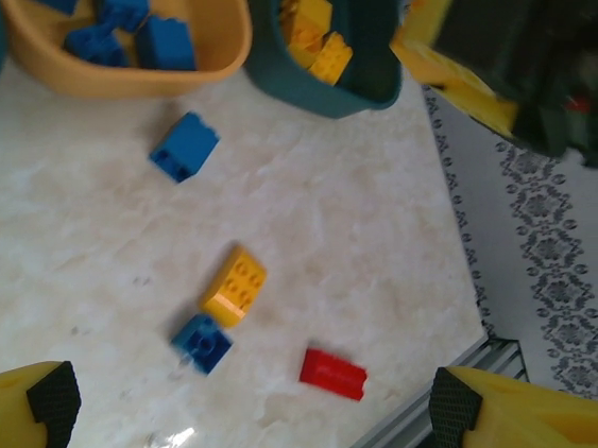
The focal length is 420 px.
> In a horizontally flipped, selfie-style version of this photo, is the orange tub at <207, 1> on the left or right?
Right
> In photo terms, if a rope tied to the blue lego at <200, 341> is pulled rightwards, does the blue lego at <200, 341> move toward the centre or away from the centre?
Toward the centre
